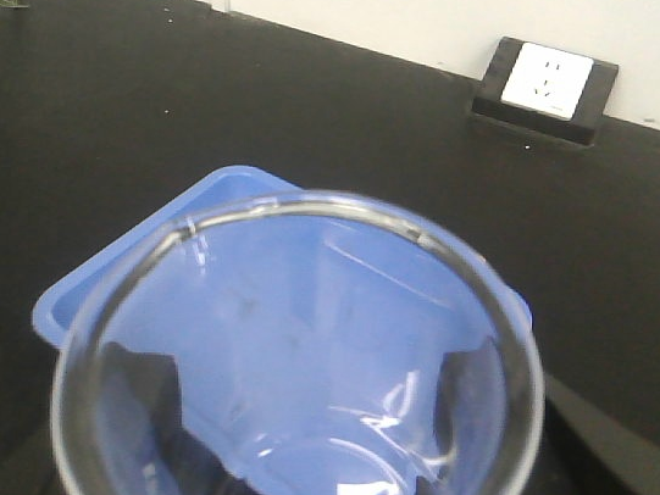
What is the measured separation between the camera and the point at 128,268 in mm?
104

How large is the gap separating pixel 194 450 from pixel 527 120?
0.717m

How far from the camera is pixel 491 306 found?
0.100m

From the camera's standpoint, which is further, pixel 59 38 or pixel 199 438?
pixel 59 38

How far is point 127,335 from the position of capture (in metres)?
0.100

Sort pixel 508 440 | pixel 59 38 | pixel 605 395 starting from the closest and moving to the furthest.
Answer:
pixel 508 440, pixel 605 395, pixel 59 38

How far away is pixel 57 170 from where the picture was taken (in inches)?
24.82

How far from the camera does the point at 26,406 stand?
435 millimetres

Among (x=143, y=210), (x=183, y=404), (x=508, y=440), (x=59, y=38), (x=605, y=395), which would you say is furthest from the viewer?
(x=59, y=38)

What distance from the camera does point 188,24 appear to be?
0.895 metres

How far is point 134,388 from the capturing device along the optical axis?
0.097 meters

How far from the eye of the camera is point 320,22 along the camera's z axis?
89.0 cm

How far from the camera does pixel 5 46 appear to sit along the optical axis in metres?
0.811

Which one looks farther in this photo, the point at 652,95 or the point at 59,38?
the point at 59,38

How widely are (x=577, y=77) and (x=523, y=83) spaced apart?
6.2cm

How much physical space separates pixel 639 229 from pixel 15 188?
0.636 m

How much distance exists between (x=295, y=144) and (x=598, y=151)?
1.172ft

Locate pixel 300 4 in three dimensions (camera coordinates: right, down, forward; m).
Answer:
(-0.043, -0.360, 0.886)

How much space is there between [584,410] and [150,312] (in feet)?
0.240

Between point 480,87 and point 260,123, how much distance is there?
27.9 centimetres

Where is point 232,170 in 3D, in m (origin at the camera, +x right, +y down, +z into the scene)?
(-0.097, -0.077, 0.597)

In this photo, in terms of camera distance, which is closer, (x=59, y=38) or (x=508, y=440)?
(x=508, y=440)

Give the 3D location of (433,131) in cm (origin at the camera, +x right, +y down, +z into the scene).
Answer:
(12.6, -14.1, 73.2)
